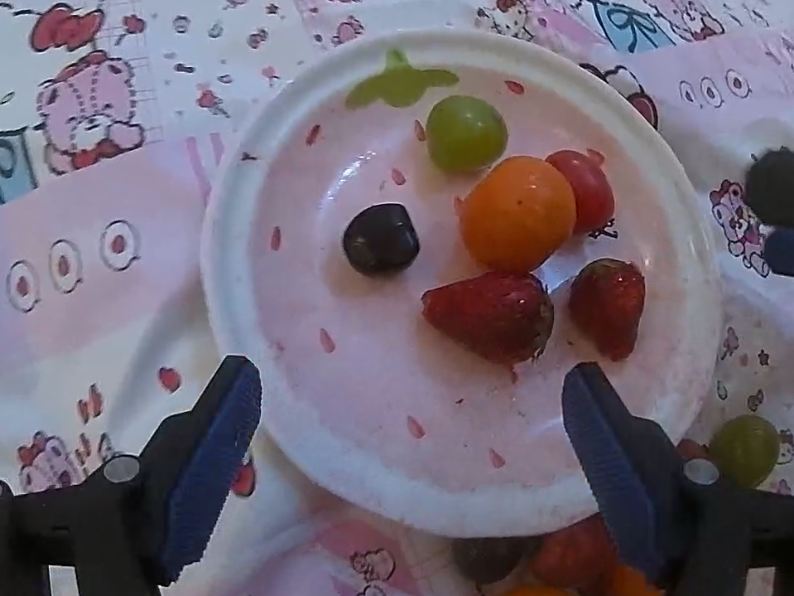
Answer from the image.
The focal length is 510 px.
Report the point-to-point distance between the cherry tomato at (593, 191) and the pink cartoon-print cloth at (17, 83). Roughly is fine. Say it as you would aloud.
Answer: Two hundred fifty-three millimetres.
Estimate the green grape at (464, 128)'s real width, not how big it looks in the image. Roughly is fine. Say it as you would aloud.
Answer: Thirty-one millimetres.
